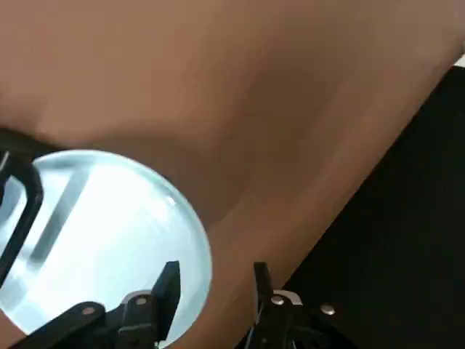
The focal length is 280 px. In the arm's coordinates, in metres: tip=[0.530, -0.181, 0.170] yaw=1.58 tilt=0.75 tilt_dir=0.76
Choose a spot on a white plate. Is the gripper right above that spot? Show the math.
White plate: pixel (112, 222)
Going straight down, the gripper lands at: (166, 199)
Offset right in the image ≈ -0.039 m
Offset up in the image ≈ -0.019 m
Image right, in the arm's axes = (cos(yaw), sin(yaw)) = (cos(1.58), sin(1.58)) = (-0.009, 1.000)
Image up, in the arm's axes = (-sin(yaw), cos(yaw)) = (-1.000, -0.009)
Move = offset right × image right + offset up × image up = -0.039 × (-0.009, 1.000) + (-0.019) × (-1.000, -0.009) = (0.019, -0.039) m
New position = tip + move = (0.530, -0.181) + (0.019, -0.039) = (0.549, -0.220) m
Distance to move = √(0.019² + (-0.039)²) = 0.043 m
Lined up (within 0.02 m)? 0.043 ≥ 0.02, so no
